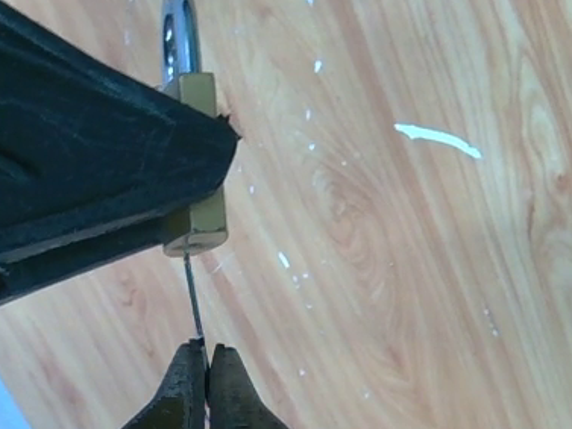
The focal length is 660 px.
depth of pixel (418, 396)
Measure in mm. 309
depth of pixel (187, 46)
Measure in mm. 132
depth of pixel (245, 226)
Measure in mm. 332
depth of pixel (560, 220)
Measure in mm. 234
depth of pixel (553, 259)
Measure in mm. 242
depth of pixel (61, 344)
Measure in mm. 533
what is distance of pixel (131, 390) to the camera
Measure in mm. 494
